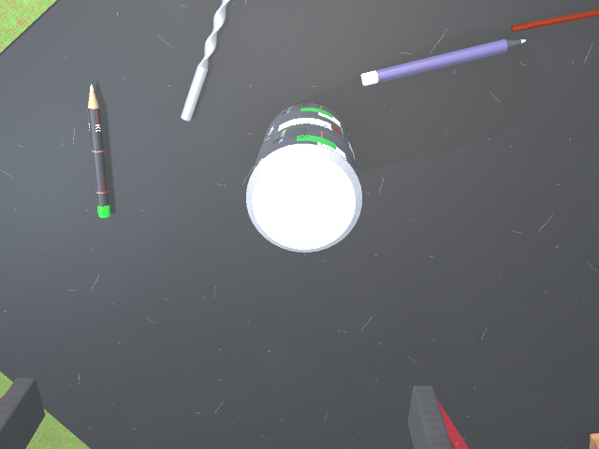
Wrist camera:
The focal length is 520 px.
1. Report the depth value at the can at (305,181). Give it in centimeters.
28.4 centimeters
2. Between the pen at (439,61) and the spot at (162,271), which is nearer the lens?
The pen at (439,61)
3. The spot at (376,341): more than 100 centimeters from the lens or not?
No
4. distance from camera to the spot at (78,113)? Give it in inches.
15.6 inches
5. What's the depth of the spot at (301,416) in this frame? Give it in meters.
0.513 meters
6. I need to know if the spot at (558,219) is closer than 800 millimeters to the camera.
Yes
